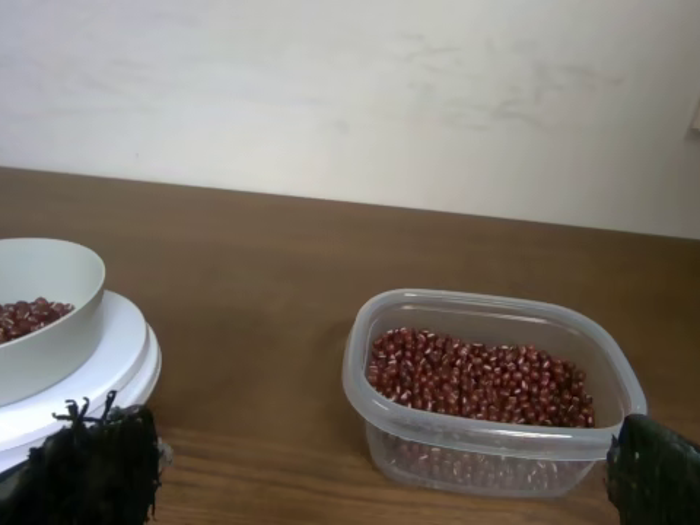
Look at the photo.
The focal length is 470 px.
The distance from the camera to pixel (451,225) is 58 cm.
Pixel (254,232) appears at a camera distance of 54 cm.
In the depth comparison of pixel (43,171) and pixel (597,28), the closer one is pixel (597,28).
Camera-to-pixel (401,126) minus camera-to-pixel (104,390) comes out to 29 cm.
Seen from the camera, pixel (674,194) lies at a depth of 57 cm.
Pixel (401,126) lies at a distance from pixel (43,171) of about 48 cm.
